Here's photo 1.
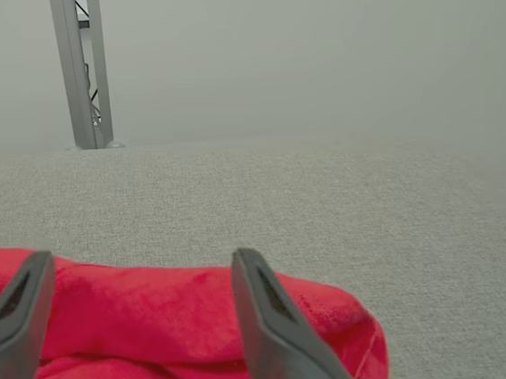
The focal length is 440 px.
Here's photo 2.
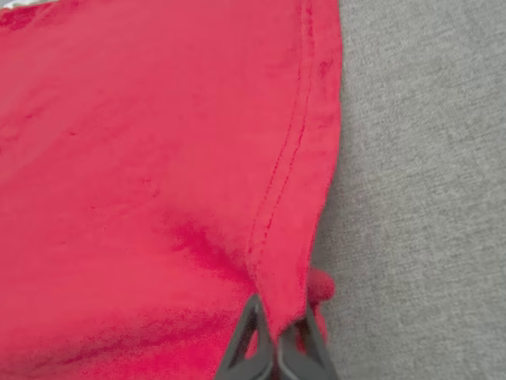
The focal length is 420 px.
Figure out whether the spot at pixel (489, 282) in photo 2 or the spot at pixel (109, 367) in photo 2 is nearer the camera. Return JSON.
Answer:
{"value": "spot at pixel (489, 282) in photo 2"}
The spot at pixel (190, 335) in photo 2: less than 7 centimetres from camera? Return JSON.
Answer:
{"value": false}
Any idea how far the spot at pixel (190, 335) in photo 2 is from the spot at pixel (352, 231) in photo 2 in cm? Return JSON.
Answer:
{"value_cm": 6.1}
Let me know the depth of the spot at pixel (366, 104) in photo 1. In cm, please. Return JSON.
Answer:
{"value_cm": 79.8}
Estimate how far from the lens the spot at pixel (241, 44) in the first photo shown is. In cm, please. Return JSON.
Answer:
{"value_cm": 69.8}
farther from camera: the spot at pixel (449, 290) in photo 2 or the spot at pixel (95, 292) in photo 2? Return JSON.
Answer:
{"value": "spot at pixel (95, 292) in photo 2"}
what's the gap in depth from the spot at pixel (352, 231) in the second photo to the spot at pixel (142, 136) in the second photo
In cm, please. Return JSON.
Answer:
{"value_cm": 6.0}
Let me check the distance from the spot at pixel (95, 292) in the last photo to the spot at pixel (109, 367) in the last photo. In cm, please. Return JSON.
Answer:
{"value_cm": 2.7}
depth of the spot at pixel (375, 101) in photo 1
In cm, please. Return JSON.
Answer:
{"value_cm": 79.8}
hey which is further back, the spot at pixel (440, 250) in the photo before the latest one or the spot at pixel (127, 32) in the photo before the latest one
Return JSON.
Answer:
{"value": "spot at pixel (127, 32) in the photo before the latest one"}
